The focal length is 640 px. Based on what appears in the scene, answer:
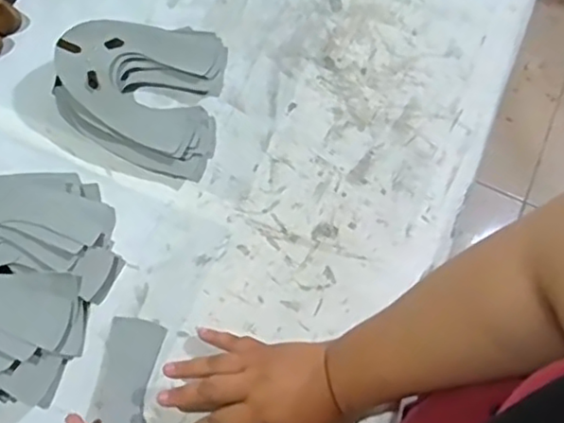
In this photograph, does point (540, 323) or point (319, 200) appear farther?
point (319, 200)

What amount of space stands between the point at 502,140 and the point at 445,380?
1.194m

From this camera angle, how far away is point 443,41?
75.0cm

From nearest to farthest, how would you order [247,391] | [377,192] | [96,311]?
[247,391] < [96,311] < [377,192]

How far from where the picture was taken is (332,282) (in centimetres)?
64.6

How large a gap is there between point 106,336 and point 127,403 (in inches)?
2.61

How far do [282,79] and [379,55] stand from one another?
0.119 meters

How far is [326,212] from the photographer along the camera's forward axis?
0.672m

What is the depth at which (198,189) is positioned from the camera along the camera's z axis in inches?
26.69

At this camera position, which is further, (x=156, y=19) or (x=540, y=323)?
(x=156, y=19)

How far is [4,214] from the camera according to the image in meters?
0.614

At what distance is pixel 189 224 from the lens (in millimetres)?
664

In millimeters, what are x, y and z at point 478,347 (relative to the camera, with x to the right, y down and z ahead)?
(132, 91, 453)

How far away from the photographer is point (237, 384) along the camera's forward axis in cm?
55.4

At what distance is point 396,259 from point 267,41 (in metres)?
0.298

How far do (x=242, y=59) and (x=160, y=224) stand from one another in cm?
22.5

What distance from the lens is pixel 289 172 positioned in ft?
2.252

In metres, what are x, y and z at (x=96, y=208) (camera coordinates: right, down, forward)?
(-0.193, -0.003, 0.653)

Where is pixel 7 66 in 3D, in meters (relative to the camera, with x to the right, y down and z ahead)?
(-0.323, -0.170, 0.713)

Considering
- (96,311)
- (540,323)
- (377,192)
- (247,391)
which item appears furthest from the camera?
(377,192)

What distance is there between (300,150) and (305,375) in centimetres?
24.6

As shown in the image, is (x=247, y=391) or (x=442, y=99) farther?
(x=442, y=99)

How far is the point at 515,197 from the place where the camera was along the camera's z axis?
1.533m
